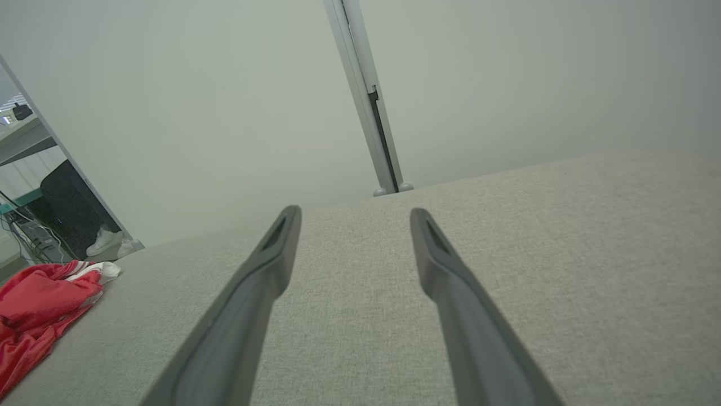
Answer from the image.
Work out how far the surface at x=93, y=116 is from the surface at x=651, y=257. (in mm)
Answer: 1192 mm
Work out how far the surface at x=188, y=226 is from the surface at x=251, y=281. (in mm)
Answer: 1020 mm
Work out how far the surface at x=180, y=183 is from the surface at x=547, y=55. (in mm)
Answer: 1007 mm
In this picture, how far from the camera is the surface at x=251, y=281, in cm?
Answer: 7.2 cm
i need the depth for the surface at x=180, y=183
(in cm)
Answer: 84.2 cm
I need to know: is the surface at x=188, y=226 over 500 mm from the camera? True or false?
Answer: true
